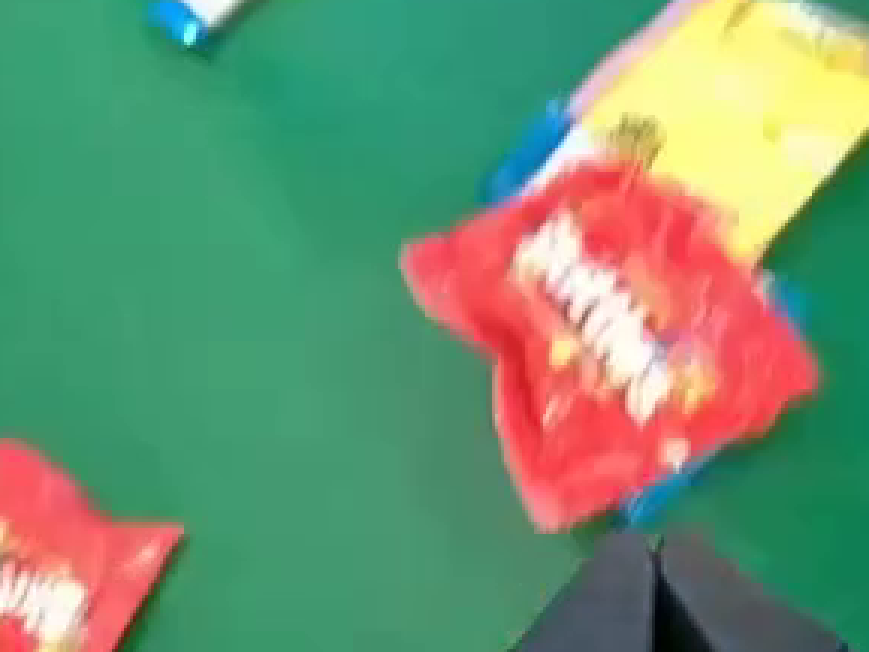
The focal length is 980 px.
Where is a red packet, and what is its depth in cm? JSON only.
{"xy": [638, 339], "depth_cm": 22.8}
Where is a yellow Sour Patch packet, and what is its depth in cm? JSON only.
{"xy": [749, 86], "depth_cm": 26.3}
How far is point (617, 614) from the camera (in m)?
0.082
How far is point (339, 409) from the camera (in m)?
0.268
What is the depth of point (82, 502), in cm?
27.6
